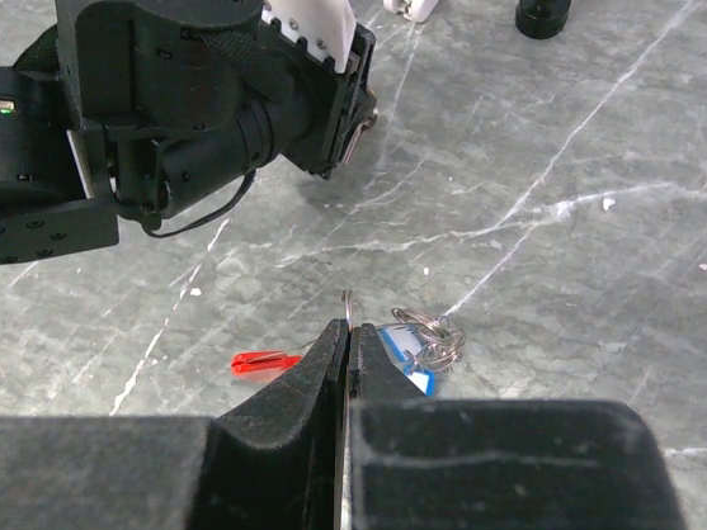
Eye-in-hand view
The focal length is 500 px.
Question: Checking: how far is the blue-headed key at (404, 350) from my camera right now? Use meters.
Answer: 0.352 meters

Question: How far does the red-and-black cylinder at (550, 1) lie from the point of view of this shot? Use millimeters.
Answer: 375 millimeters

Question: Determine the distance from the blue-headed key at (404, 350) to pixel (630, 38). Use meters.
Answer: 0.305 meters

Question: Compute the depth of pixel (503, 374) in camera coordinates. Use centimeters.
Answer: 33.6 centimeters

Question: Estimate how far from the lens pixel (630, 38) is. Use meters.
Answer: 0.387 meters

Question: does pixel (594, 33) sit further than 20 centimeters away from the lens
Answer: yes

